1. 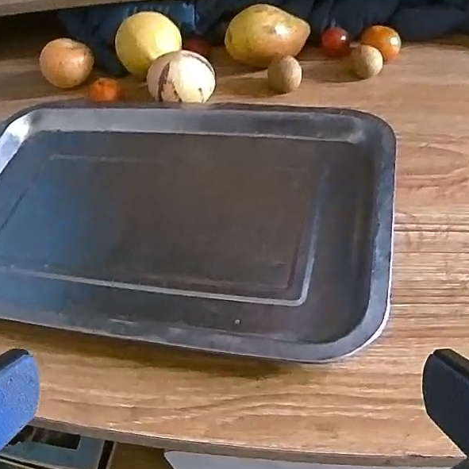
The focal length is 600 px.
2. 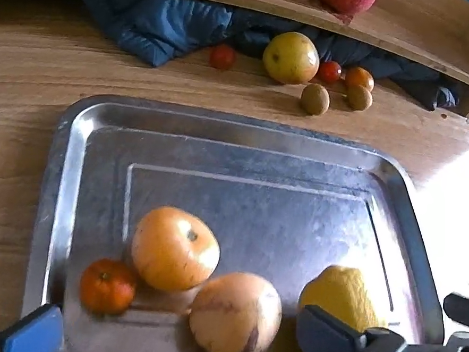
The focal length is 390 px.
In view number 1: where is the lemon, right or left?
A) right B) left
B) left
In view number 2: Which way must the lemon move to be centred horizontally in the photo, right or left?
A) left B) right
A) left
